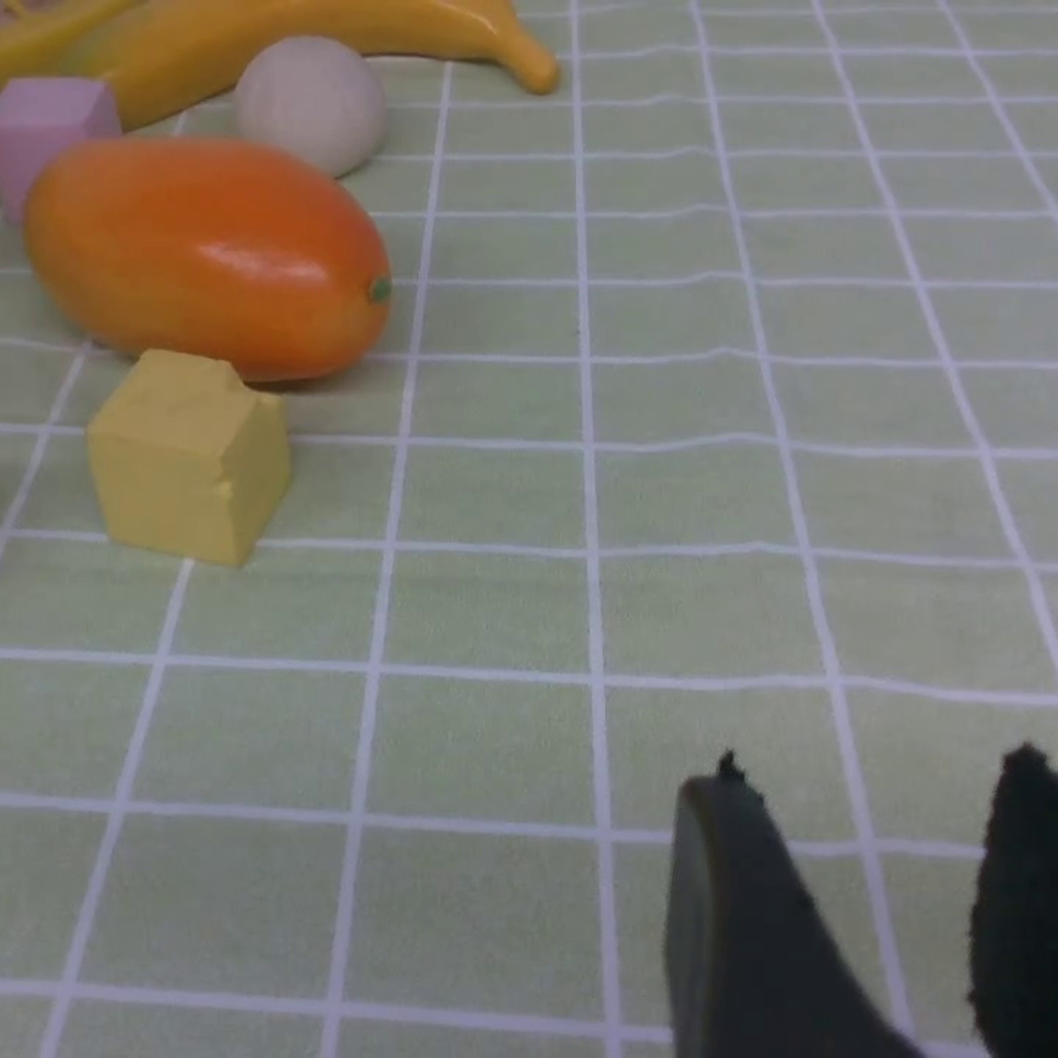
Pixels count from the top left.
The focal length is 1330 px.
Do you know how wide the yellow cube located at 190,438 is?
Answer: 5.2 centimeters
